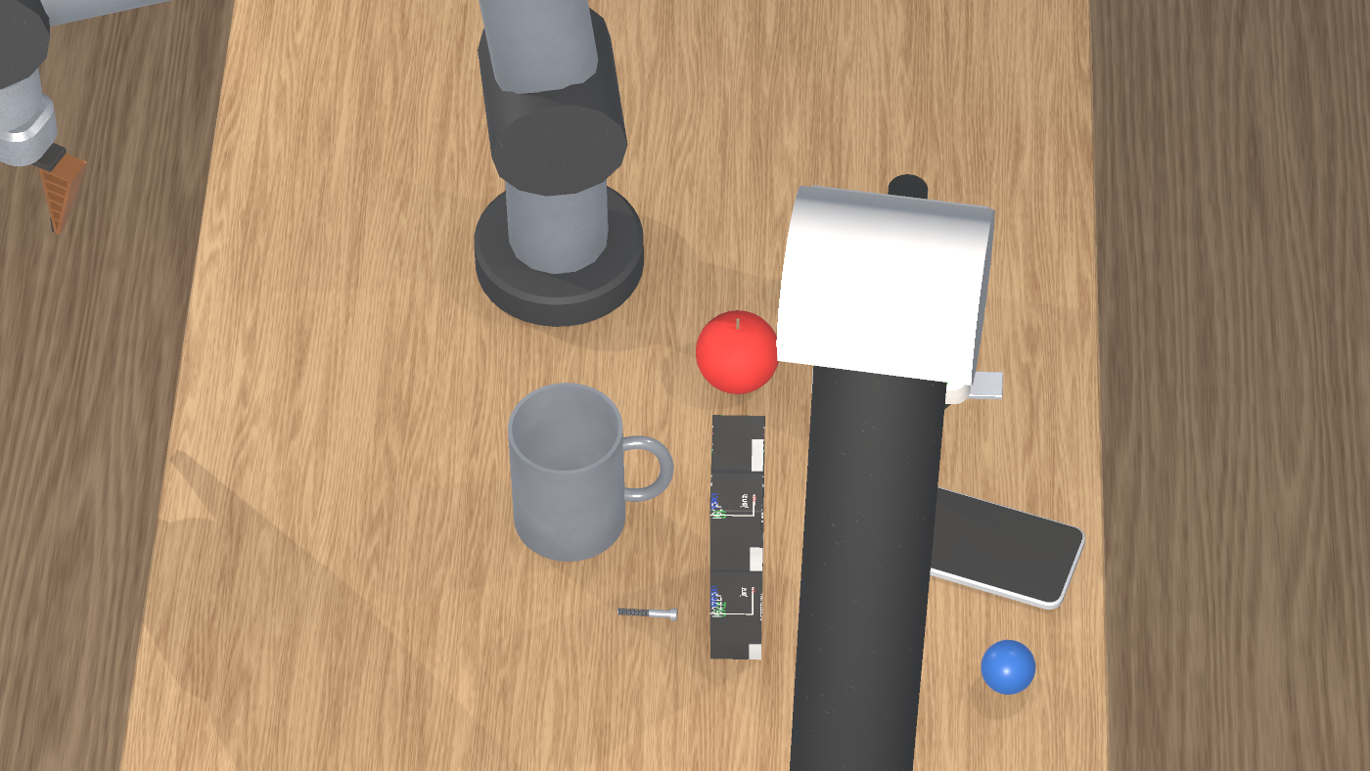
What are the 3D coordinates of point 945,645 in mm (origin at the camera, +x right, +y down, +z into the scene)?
(191, 191, 3031)

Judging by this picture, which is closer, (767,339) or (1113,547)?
(767,339)

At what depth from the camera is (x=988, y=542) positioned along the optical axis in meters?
3.078

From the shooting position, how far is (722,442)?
9.567 feet

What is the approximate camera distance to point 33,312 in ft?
13.274

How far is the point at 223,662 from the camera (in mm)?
3025

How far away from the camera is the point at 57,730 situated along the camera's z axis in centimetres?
374.4

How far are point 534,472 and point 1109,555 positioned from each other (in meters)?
0.998

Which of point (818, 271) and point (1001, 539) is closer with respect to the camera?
point (818, 271)

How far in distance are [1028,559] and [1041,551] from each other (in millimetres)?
12

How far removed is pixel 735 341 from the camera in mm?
3134

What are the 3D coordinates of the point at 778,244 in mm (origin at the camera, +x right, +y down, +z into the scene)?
(74, -112, 3269)

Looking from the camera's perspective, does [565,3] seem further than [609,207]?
No

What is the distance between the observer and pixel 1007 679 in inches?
117.17

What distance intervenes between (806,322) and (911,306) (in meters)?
0.058

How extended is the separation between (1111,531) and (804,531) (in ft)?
4.928

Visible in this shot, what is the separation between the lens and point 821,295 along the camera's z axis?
225.2cm
